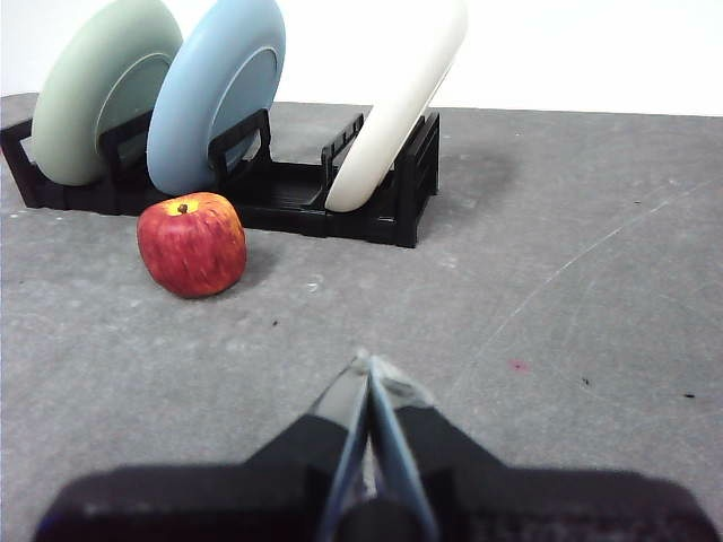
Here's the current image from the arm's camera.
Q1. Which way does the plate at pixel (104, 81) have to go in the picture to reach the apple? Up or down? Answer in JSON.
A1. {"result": "down"}

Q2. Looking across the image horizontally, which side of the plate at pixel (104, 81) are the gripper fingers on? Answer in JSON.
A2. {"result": "right"}

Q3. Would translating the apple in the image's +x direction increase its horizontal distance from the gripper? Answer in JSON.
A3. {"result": false}

